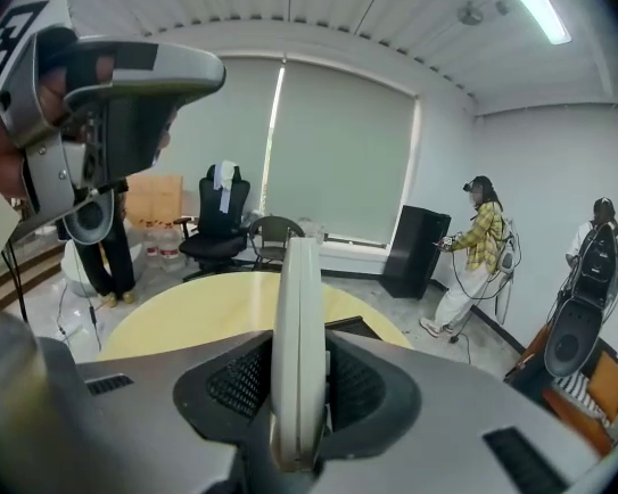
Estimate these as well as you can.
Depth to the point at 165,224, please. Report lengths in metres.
1.54 m
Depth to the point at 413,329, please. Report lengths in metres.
1.58 m
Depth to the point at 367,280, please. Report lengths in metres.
2.33 m
